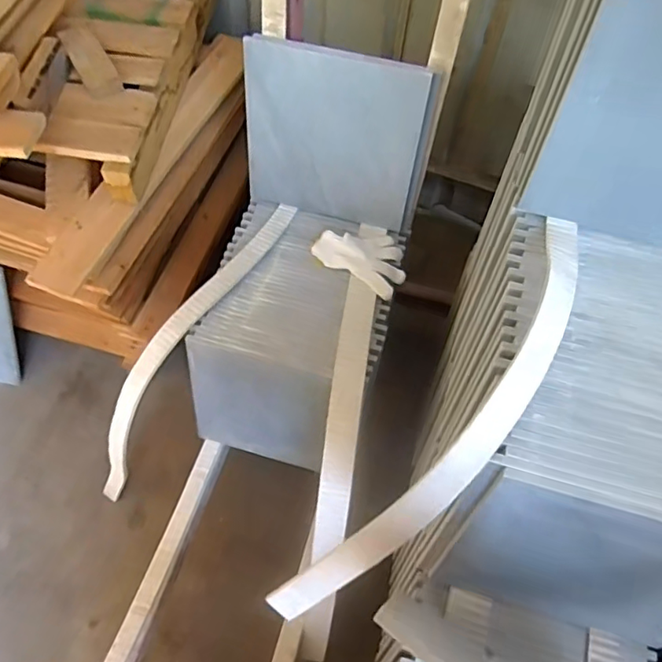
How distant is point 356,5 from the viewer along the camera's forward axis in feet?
4.284

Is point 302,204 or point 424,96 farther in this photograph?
point 302,204

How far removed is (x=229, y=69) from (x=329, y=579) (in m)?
1.076

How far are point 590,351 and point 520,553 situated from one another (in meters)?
0.281

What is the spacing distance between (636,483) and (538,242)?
0.295 meters

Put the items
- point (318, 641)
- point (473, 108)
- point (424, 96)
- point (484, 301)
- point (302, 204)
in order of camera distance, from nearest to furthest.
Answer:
point (484, 301) < point (424, 96) < point (318, 641) < point (302, 204) < point (473, 108)

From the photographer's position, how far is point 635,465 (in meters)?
0.543

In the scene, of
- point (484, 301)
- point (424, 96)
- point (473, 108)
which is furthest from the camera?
point (473, 108)

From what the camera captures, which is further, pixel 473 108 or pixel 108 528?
pixel 473 108

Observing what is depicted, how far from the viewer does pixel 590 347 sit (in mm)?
607

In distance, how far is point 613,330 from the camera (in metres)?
0.623

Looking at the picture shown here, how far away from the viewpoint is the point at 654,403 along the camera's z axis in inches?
22.71

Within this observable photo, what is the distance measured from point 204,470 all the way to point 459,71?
3.482ft

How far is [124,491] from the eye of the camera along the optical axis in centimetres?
122.4

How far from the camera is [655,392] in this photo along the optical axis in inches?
22.96

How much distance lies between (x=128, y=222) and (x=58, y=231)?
11.7 cm

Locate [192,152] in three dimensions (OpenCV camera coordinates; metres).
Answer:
(-0.286, -0.369, 1.160)

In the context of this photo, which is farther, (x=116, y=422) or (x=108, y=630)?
(x=108, y=630)

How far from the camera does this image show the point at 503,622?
72.0cm

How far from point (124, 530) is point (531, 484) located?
96.6cm

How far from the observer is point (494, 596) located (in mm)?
728

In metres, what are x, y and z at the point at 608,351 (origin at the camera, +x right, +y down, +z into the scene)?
(0.299, 0.022, 0.606)

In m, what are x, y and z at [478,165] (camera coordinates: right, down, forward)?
(0.386, -0.433, 1.474)
